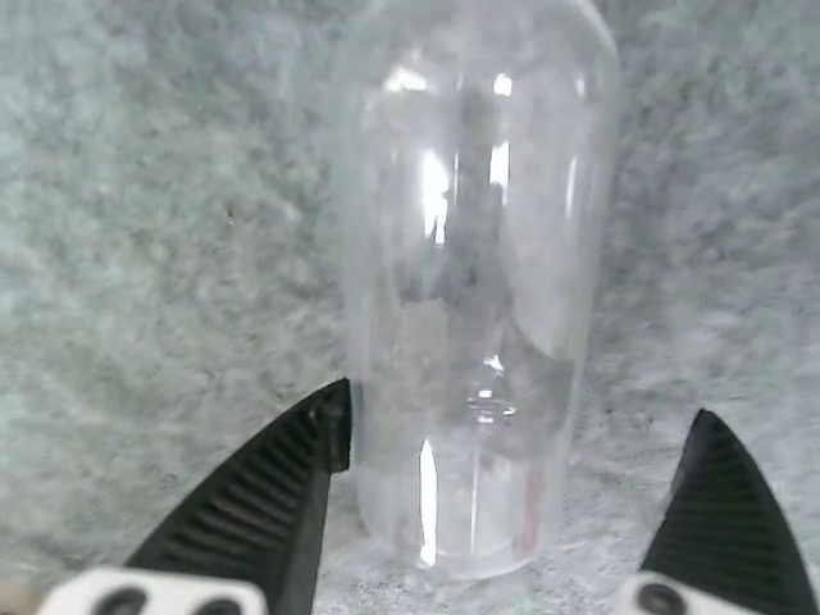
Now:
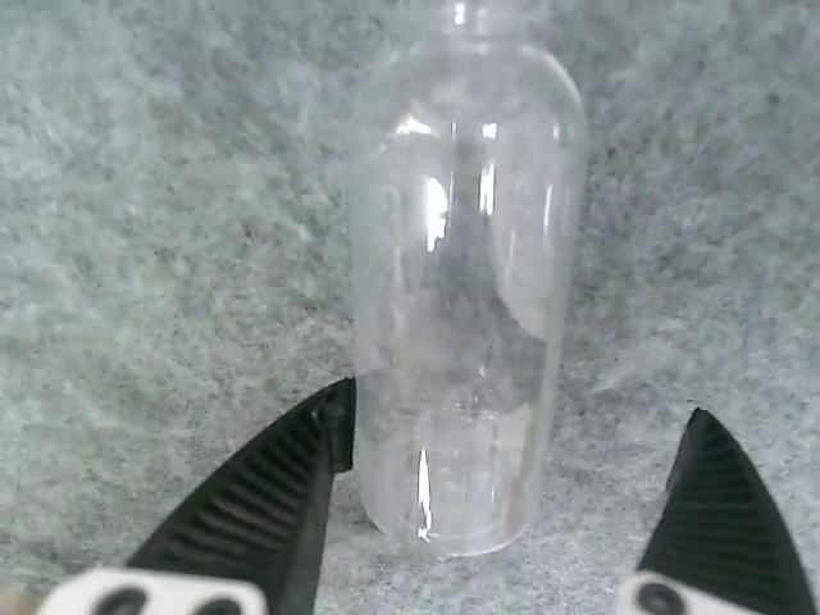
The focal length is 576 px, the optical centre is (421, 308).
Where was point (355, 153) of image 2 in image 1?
[344, 118]
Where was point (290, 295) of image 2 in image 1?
[279, 282]
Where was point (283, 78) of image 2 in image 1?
[259, 33]
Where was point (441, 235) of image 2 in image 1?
[444, 210]
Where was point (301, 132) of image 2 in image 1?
[283, 96]
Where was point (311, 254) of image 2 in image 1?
[301, 235]
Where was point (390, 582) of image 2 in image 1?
[401, 585]
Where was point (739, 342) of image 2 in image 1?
[796, 333]
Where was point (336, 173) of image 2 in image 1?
[324, 144]
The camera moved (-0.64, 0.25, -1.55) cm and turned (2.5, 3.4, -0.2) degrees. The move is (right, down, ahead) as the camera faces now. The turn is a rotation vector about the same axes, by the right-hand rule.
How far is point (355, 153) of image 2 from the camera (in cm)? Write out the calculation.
In image 1: (344, 118)
Lens distortion: small
With the camera's turn undone = (344, 118) rotated by (-2.5, -3.4, 0.2) degrees = (311, 143)
Disparity in x = 311 − 355 = -44 px
Pixels from centre = 311 − 421 = -110 px
Depth = (focal length × move right − pixels from centre × move ahead) / disparity = (576 × (-0.64) − (-110) × (-1.55)) / (-44) = (-368.64 − 170.5) / (-44) = -539.14 / (-44) = 12.3 cm
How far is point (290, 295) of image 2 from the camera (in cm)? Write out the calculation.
In image 1: (279, 282)
Lens distortion: small
With the camera's turn undone = (279, 282) rotated by (-2.5, -3.4, 0.2) degrees = (242, 306)
Disparity in x = 242 − 290 = -48 px
Pixels from centre = 242 − 421 = -179 px
Depth = (focal length × move right − pixels from centre × move ahead) / disparity = (576 × (-0.64) − (-179) × (-1.55)) / (-48) = (-368.64 − 277.45) / (-48) = -646.09 / (-48) = 13.5 cm
